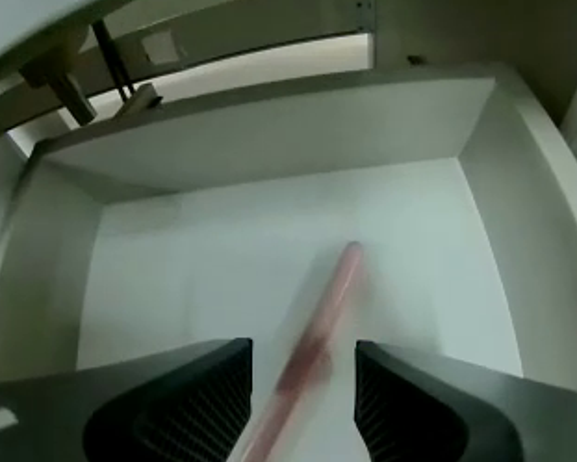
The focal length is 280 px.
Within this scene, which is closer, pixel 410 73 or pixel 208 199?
pixel 410 73

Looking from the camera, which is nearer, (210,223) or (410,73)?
(410,73)

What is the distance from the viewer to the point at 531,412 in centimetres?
4.1

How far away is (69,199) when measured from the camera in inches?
5.57

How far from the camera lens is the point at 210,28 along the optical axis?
34.9cm

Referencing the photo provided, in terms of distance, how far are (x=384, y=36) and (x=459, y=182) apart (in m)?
0.28

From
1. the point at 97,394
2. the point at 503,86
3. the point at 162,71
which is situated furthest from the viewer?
the point at 162,71

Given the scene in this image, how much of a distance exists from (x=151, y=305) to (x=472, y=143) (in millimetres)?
190

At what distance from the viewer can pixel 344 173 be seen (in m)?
0.15

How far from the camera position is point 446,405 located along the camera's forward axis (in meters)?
0.05

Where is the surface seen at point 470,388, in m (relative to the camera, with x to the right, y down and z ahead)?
(0.044, 0.040, 0.057)

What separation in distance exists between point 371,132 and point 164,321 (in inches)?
5.51

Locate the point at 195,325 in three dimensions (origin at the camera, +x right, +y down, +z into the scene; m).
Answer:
(-0.044, 0.046, 0.129)

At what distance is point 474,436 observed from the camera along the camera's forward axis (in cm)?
4.1

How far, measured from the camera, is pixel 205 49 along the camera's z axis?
14.78 inches

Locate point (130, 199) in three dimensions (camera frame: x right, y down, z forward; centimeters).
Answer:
(-9.8, -1.9, 16.2)

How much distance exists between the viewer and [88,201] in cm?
15.4

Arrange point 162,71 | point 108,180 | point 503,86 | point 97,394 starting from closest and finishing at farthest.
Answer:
point 97,394 → point 503,86 → point 108,180 → point 162,71

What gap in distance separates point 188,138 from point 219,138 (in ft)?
0.05

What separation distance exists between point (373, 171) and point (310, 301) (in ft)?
0.26

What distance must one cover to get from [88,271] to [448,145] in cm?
22.1

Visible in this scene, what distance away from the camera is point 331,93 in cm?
11.2

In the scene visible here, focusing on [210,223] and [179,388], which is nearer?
[179,388]
